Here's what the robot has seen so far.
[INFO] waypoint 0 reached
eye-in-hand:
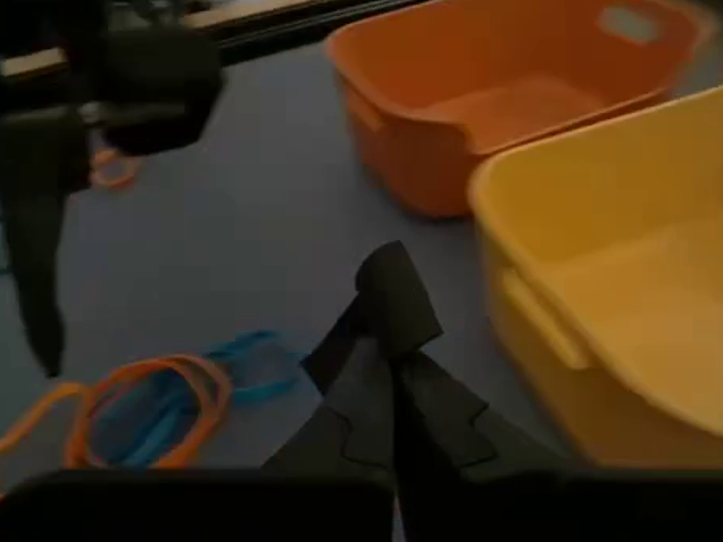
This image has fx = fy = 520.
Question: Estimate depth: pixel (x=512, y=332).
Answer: 22.5 cm

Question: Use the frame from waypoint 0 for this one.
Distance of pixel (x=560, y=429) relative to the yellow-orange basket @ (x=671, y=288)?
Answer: 10.3 cm

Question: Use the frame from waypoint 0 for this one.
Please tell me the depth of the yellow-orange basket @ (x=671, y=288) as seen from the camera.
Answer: 26.4 cm

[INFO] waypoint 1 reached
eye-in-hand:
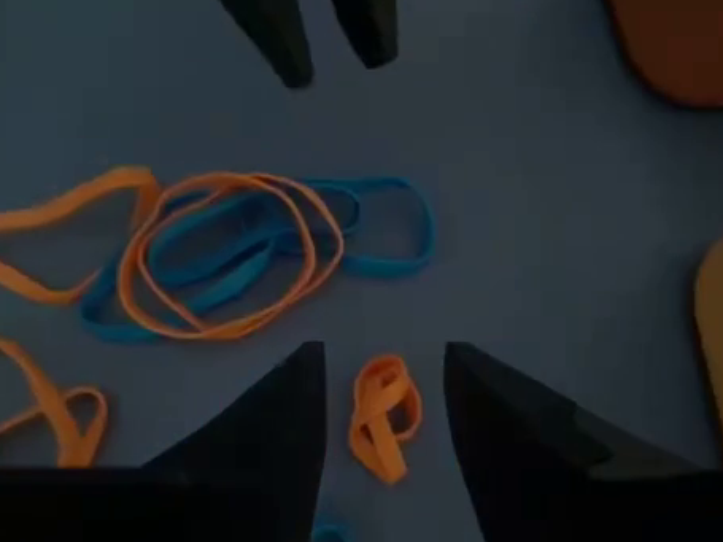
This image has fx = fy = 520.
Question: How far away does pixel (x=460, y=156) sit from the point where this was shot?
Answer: 20.6 cm

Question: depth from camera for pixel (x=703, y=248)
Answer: 20.6 cm

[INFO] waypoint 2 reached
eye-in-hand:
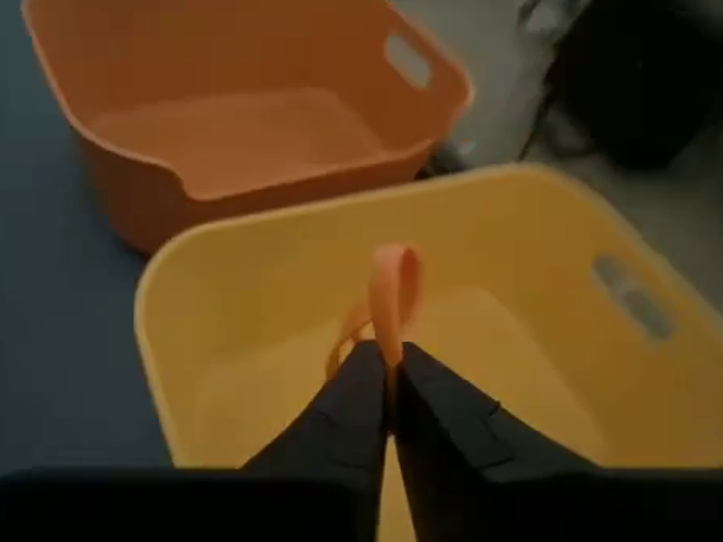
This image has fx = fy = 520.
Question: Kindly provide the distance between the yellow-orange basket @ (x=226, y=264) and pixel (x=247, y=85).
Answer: 20.4 cm

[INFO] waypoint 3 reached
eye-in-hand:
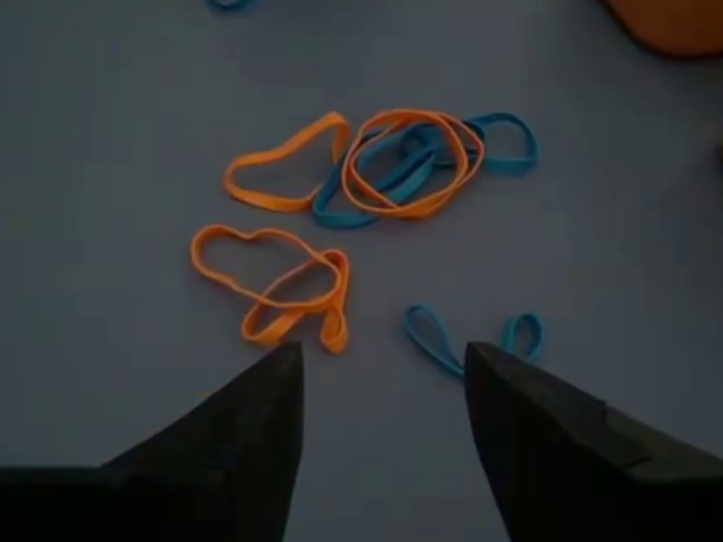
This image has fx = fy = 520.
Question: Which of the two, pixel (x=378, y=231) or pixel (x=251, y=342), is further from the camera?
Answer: pixel (x=378, y=231)

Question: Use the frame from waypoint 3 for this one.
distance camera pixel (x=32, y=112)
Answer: 27.1 cm

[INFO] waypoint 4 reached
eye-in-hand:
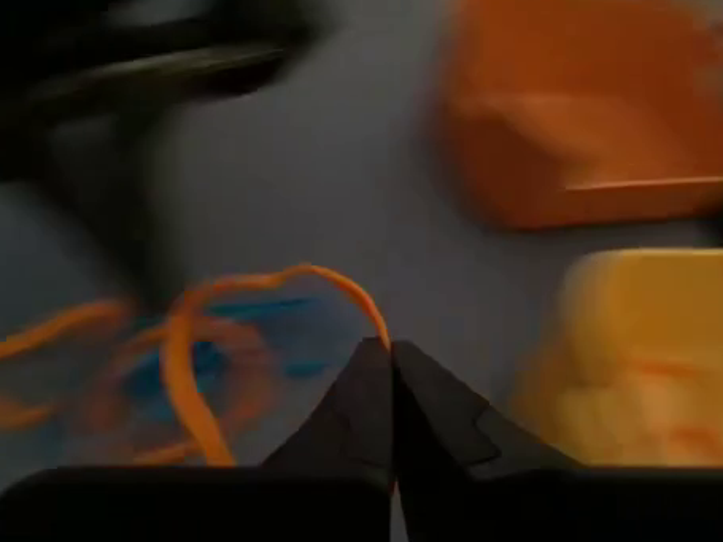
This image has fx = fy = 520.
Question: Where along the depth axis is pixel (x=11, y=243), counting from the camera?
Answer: 22.8 cm

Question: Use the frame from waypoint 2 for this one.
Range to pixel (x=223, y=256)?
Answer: 18.1 cm

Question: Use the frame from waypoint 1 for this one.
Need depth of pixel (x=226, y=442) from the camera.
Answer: 6.2 cm

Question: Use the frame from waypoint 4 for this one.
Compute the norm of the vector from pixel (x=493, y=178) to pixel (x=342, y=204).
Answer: 8.3 cm

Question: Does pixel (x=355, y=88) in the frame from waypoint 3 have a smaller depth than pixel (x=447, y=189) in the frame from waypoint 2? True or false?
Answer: false

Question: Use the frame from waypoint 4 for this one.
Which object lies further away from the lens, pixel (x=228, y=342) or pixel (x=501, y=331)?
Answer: pixel (x=501, y=331)

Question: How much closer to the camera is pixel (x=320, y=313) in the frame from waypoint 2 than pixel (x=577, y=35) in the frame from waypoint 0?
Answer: 14.9 cm

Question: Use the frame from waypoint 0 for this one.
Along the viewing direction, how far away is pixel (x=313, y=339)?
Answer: 26.4 cm

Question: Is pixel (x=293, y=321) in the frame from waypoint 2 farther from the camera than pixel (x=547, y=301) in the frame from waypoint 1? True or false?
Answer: true

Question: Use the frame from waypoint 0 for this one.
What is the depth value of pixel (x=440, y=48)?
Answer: 38.2 cm

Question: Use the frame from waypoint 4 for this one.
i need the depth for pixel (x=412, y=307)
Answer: 26.3 cm

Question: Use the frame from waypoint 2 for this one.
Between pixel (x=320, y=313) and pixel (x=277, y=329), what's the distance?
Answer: 2.1 cm

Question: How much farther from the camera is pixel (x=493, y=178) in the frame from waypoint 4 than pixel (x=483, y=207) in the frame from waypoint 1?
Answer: 8.2 cm

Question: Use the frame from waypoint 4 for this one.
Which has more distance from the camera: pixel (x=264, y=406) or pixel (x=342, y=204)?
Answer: pixel (x=342, y=204)

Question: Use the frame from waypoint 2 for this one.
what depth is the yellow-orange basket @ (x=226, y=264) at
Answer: 18.4 cm

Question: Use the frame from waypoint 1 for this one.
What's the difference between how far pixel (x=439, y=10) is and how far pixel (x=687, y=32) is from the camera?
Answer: 3.2 cm

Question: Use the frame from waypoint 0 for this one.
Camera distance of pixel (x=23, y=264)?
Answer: 15.2 cm

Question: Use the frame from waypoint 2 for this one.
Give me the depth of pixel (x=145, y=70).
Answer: 29.9 cm

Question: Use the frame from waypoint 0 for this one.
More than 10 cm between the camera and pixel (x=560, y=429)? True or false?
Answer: true

